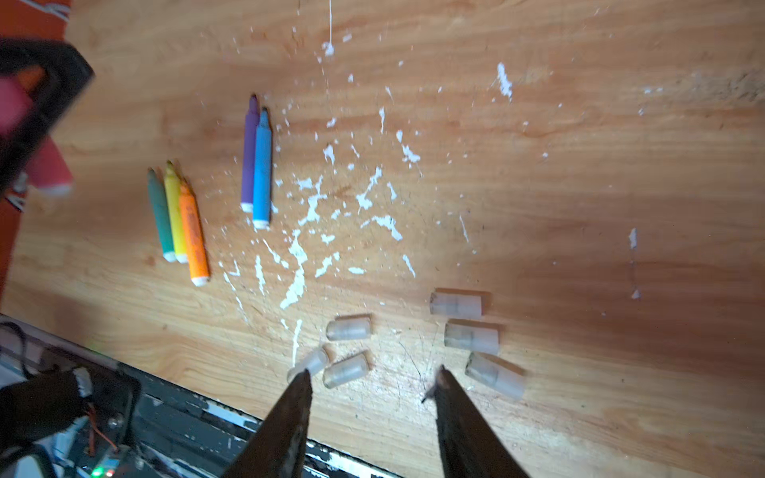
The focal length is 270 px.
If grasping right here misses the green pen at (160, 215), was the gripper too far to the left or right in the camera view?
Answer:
right
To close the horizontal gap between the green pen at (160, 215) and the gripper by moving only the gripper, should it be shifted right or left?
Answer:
left
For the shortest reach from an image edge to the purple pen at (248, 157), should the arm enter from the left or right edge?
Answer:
left
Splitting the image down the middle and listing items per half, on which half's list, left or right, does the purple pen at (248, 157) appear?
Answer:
left
